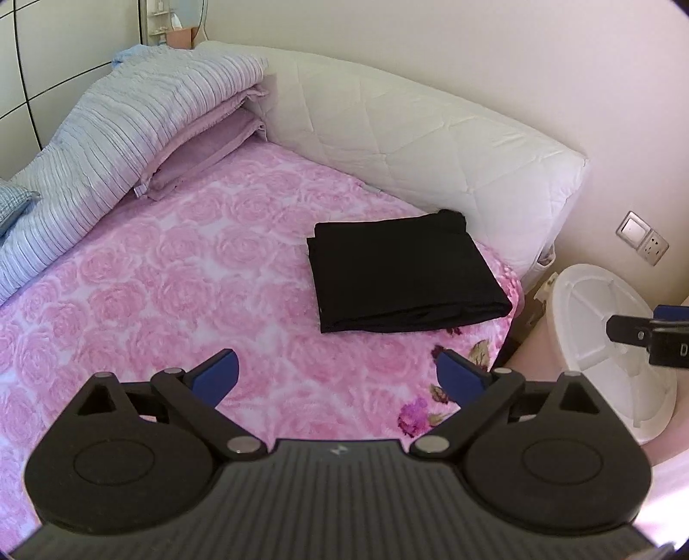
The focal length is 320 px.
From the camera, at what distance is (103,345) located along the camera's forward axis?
1.521 feet

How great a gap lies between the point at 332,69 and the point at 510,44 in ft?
1.53

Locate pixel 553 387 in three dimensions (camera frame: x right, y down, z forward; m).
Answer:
(0.066, 0.034, 0.078)

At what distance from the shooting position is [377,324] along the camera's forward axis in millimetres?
505

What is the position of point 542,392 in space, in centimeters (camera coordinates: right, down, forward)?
(6.2, 3.5, 7.8)

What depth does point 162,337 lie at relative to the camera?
0.49 m

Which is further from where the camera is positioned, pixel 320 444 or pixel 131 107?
pixel 131 107

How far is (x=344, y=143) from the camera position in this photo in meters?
0.76

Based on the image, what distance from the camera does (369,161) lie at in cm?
74.8

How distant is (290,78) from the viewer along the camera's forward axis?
2.468ft

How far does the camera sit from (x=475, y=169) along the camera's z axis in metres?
0.63

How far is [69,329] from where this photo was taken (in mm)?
472

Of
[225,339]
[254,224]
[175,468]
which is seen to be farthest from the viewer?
[254,224]

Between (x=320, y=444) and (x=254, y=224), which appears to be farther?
(x=254, y=224)

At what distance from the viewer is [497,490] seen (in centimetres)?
4.4

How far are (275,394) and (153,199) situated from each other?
1.991ft

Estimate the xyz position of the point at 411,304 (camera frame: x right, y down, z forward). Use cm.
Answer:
(12.3, 4.6, 52.2)

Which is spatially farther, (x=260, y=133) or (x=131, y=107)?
(x=260, y=133)

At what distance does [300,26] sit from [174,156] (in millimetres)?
567

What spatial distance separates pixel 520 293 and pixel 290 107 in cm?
76.9

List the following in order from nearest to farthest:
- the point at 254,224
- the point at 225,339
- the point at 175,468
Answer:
1. the point at 175,468
2. the point at 225,339
3. the point at 254,224

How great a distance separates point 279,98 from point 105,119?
0.49m

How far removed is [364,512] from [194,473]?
3.3 centimetres
